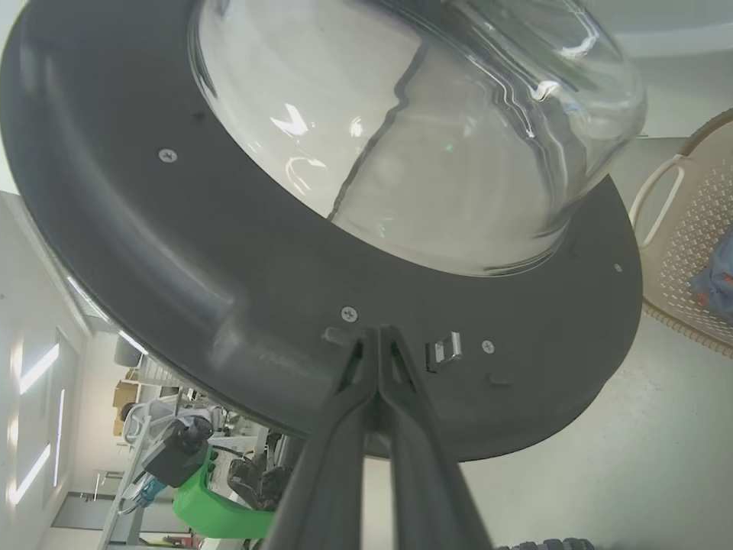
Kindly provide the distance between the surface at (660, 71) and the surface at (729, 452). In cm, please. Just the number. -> 43.6
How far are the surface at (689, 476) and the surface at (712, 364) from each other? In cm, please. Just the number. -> 14.5
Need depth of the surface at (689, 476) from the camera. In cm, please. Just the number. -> 43.8
